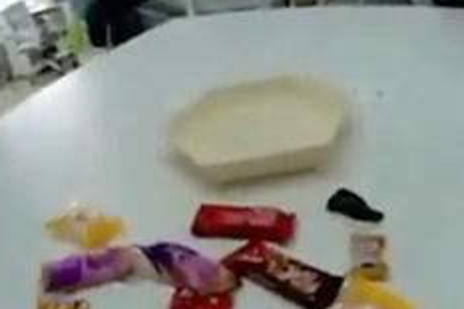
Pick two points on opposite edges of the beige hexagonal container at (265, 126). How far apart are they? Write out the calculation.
Physical span ≈ 19.8 cm
Edge pixels: (171, 142), (346, 114)
Span in pixels = √((346 − 171)² + (142 − 114)²) = 177 px
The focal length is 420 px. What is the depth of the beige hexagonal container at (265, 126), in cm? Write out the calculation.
Depth = focal length × physical span ÷ span in pixels = 420 × 19.8 ÷ 177 = 47.0 cm
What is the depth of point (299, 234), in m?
0.33
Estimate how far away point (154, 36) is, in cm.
108.6
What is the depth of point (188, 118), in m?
0.51
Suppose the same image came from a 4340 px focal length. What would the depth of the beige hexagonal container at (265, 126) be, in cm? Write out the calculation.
Depth = focal length × physical span ÷ span in pixels = 4340 × 19.8 ÷ 177 = 485.5 cm
